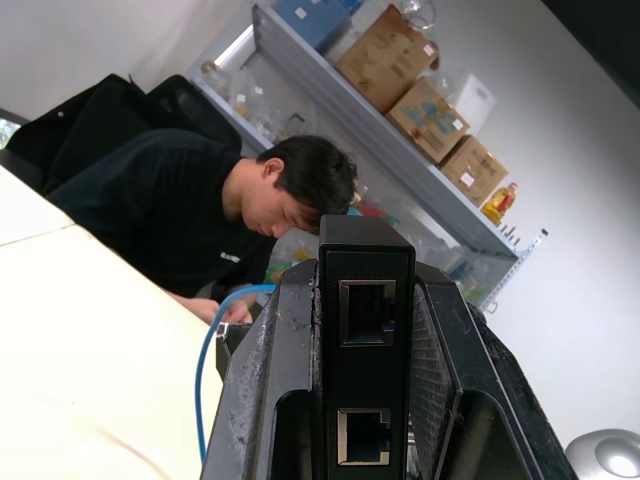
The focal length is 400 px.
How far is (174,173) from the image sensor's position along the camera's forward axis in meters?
0.79

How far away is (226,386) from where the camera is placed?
0.206ft

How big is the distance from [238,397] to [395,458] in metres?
0.04

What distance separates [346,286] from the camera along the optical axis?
80 millimetres

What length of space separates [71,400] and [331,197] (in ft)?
1.95

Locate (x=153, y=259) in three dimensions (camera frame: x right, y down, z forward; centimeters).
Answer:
(-36.9, 4.1, 87.5)

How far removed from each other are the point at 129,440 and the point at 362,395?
0.32 metres

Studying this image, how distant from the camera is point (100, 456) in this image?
28.8 cm

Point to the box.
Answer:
(474,170)

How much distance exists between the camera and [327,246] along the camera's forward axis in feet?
0.26

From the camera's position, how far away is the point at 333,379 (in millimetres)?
81

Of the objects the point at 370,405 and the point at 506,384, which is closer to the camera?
the point at 506,384

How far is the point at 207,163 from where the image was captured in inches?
32.94

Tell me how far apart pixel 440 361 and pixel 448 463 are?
1.8 centimetres

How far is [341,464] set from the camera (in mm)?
82

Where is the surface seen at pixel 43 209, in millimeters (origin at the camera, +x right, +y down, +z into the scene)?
(-398, -46, 563)

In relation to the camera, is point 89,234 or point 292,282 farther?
point 89,234

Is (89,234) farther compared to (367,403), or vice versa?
(89,234)
